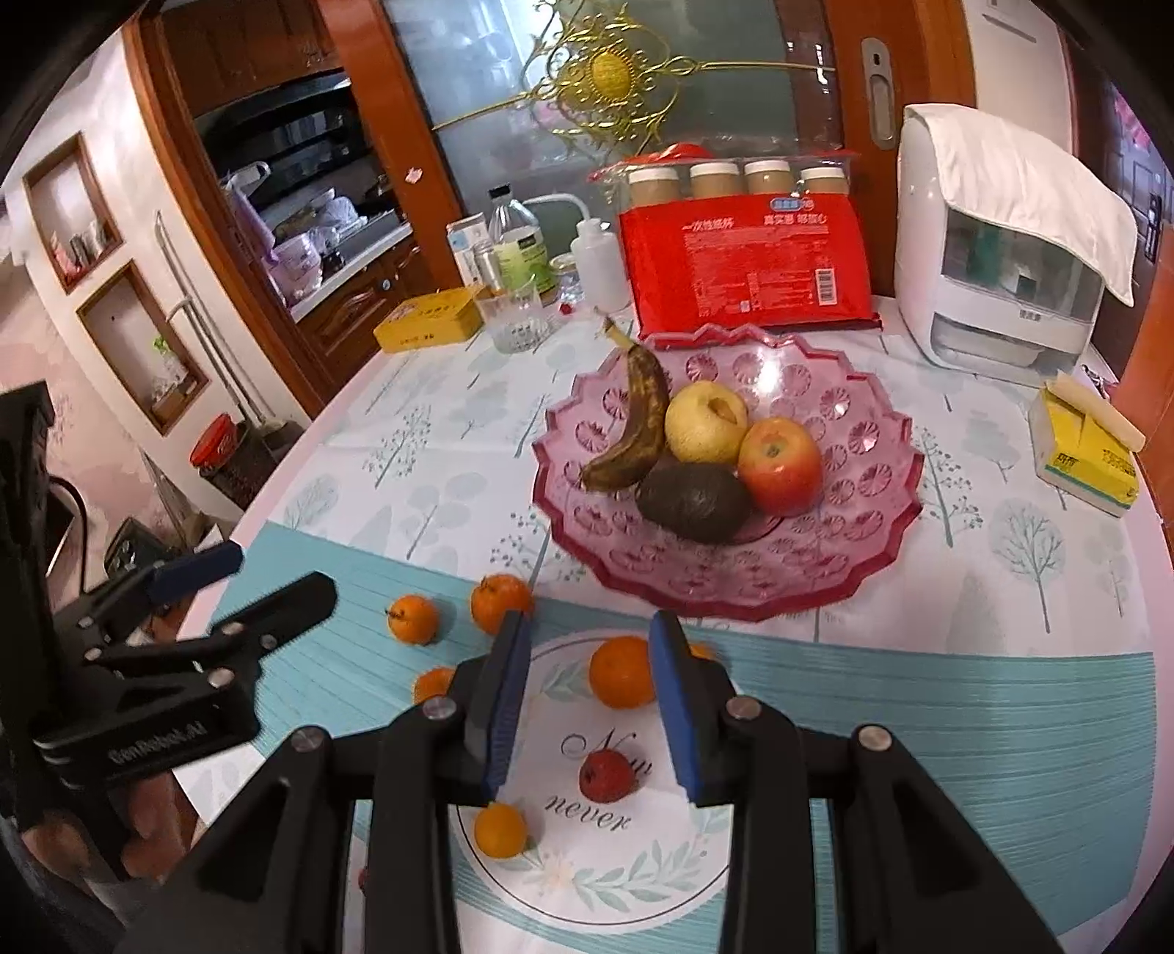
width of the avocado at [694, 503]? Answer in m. 0.053 m
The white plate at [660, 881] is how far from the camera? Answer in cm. 18.8 cm
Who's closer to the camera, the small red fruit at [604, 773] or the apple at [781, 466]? the small red fruit
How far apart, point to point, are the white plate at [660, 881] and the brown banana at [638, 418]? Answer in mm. 326 mm
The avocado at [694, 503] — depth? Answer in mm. 286 mm
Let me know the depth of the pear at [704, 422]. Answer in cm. 31.6 cm
